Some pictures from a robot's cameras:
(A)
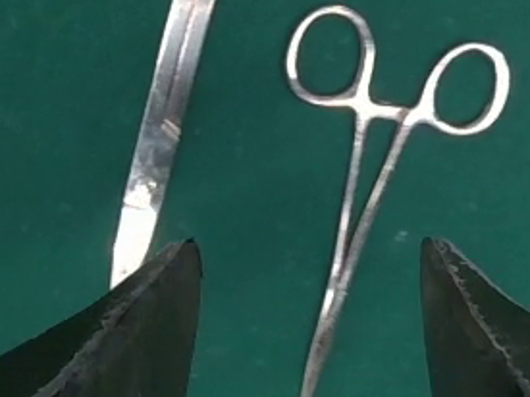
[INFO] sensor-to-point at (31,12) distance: 7.5 inches.
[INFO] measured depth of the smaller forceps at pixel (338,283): 9.1 inches.
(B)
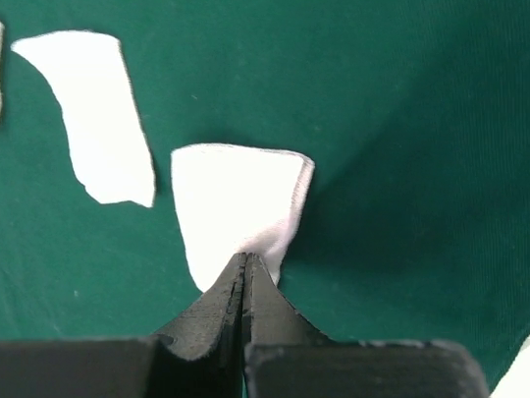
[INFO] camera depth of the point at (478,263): 4.5 inches.
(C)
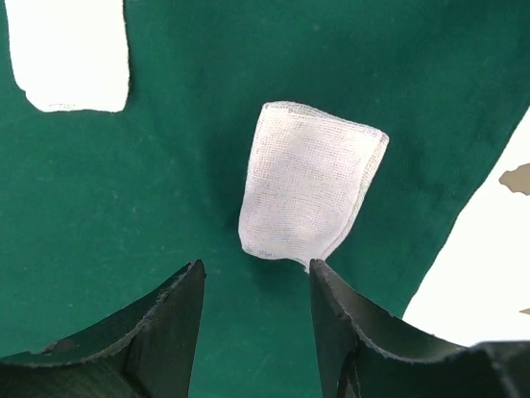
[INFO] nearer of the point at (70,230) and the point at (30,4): The point at (30,4).
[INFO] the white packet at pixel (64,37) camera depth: 5.5 inches.
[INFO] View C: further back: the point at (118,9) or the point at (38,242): The point at (38,242).
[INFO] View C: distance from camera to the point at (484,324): 7.0 inches.
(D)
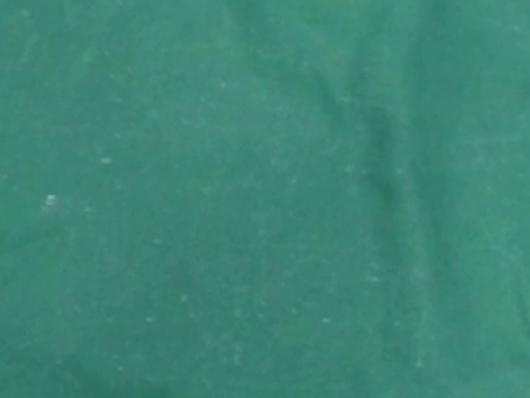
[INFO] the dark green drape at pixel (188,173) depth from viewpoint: 10.6 inches.
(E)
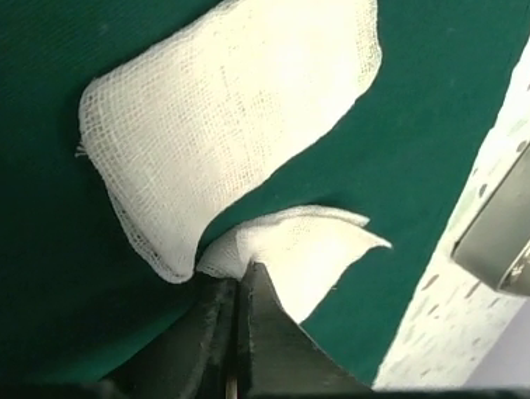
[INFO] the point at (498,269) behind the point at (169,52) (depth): 7.8 inches.
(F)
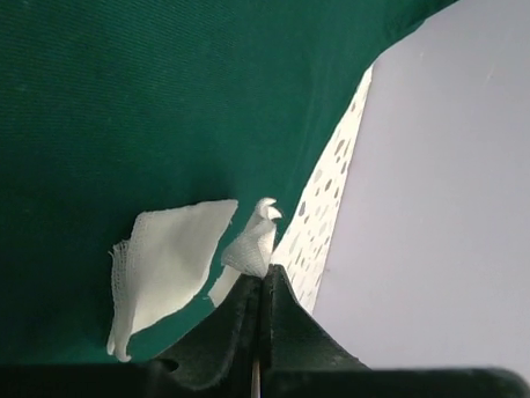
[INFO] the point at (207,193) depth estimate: 6.7 inches.
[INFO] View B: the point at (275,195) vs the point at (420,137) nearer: The point at (420,137).
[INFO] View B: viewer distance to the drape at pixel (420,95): 4.0 inches.
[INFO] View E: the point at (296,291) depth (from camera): 6.6 inches.
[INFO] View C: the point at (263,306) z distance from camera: 7.2 inches.
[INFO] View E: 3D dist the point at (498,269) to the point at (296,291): 6.5 inches.
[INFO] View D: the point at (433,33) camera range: 12.1 inches.
